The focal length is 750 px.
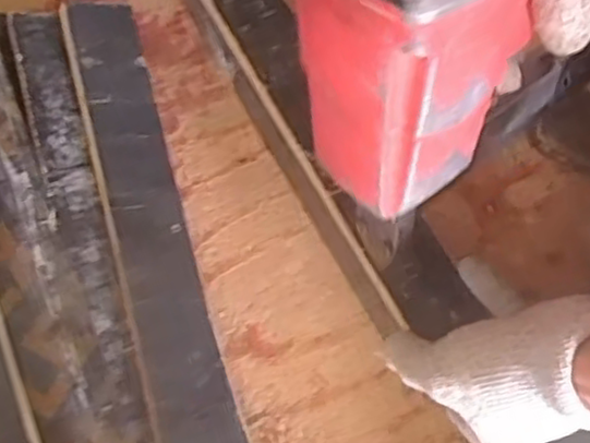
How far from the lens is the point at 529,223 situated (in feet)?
1.705

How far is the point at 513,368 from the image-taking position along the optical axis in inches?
13.95

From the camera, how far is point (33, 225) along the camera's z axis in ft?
1.458

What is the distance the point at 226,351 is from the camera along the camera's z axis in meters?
0.502

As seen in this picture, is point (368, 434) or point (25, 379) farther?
point (368, 434)

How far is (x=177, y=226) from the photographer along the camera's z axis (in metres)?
0.483

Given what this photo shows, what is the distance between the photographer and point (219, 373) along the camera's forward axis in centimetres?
45.9

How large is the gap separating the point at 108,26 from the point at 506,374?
0.343m

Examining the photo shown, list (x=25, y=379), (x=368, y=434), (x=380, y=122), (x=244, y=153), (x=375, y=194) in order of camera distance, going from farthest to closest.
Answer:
1. (x=244, y=153)
2. (x=368, y=434)
3. (x=25, y=379)
4. (x=375, y=194)
5. (x=380, y=122)

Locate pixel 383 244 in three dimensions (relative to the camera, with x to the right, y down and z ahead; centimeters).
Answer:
(4.9, 1.3, 41.1)

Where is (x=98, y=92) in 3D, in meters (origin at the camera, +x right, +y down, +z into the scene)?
(-0.127, -0.084, 0.496)

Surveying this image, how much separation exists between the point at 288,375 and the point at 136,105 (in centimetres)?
20.4

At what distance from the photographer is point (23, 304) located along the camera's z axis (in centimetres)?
42.0

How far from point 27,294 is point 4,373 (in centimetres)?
4.4

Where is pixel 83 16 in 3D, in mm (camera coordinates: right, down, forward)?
(-140, -136, 510)

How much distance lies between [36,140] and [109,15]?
4.10 inches

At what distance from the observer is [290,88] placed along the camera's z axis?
485 millimetres

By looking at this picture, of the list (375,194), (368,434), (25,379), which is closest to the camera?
(375,194)

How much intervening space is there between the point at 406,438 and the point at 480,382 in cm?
13.4

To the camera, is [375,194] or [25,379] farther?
[25,379]

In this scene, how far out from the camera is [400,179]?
12.31 inches

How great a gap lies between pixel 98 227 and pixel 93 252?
0.018 m

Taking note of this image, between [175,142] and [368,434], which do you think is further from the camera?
[175,142]
